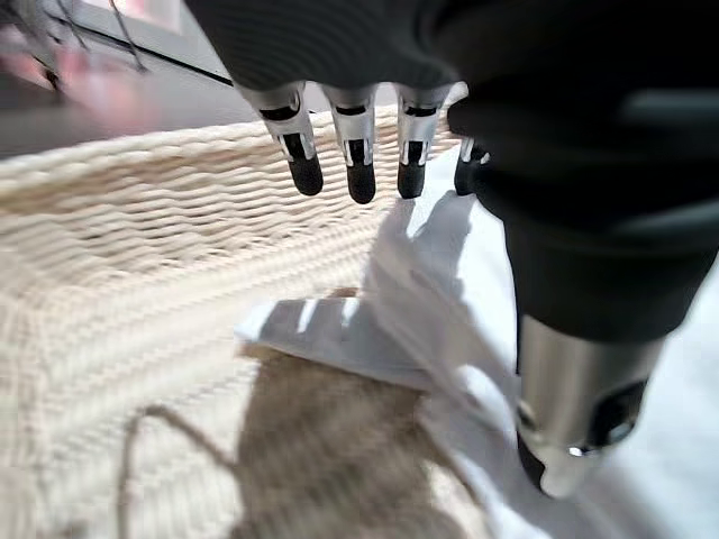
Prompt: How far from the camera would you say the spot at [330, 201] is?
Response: It's 26.5 cm away.

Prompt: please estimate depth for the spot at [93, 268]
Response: Around 20.7 cm.

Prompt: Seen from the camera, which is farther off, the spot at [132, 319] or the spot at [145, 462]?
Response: The farther one is the spot at [132, 319].

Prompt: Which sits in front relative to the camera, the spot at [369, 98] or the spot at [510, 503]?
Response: Pretty sure it's the spot at [369, 98].

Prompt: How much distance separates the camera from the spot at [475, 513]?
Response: Roughly 15.2 cm.

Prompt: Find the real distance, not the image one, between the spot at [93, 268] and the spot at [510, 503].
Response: That's roughly 24.9 cm.

